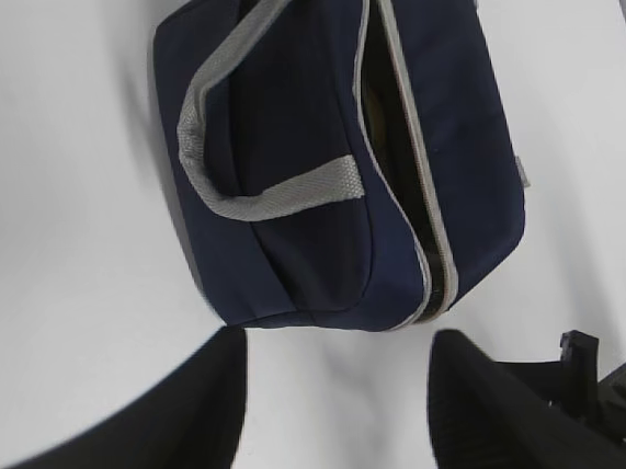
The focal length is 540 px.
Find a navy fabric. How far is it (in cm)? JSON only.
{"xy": [457, 98], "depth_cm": 30.3}
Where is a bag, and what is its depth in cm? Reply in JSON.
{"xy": [350, 183], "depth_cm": 23.7}
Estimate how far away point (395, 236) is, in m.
0.254
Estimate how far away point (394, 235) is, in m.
0.253
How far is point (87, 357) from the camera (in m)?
0.385
